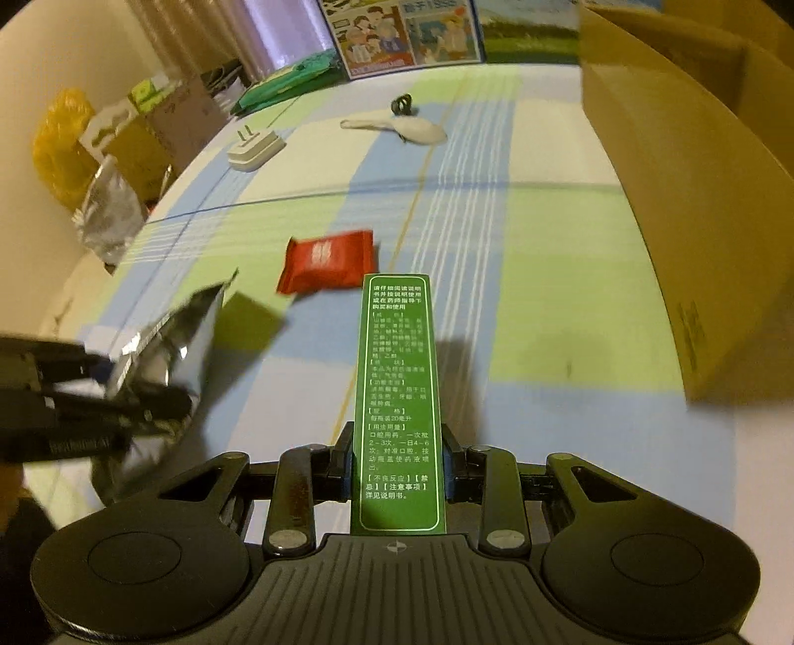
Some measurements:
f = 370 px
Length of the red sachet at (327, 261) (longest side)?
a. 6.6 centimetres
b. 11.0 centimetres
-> a
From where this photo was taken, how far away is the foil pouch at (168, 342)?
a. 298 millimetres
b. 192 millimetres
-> b
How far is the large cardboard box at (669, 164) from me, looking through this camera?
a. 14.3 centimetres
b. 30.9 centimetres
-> a
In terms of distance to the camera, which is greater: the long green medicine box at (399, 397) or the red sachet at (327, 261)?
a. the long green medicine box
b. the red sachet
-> b
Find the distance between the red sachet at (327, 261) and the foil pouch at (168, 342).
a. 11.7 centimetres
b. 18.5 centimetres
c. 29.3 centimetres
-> a
